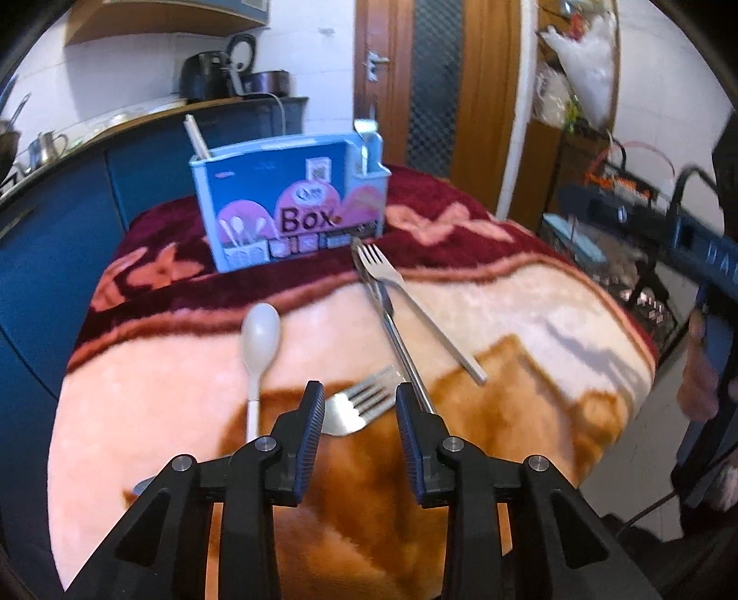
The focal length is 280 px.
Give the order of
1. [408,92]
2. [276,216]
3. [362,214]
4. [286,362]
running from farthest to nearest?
[408,92], [362,214], [276,216], [286,362]

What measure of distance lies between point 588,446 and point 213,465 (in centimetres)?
20.4

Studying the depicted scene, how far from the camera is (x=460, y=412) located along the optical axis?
0.154 m

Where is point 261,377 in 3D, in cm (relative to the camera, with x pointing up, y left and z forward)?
(-3.9, 6.4, 17.0)

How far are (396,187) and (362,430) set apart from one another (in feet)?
1.334

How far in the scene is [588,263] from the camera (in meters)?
0.439

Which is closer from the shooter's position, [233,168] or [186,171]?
[233,168]

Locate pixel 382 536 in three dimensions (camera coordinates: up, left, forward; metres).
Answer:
(-0.104, -0.009, 0.105)

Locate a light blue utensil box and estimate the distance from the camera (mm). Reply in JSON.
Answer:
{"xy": [291, 199], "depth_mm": 230}

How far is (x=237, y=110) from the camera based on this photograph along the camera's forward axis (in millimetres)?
752

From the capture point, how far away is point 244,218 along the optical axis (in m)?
0.227

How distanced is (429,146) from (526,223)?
2.168 ft

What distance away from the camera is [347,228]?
0.925ft

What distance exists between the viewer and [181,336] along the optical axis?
19.0 centimetres

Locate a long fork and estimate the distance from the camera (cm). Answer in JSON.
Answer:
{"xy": [415, 305], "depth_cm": 21.8}

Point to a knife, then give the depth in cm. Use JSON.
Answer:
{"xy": [393, 332], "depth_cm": 19.4}

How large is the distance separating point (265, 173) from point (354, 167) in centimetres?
8.2

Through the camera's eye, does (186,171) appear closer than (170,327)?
No

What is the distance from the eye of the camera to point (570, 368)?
0.570ft

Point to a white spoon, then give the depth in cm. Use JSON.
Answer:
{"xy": [258, 351], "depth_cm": 18.0}

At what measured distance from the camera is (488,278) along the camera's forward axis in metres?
0.254
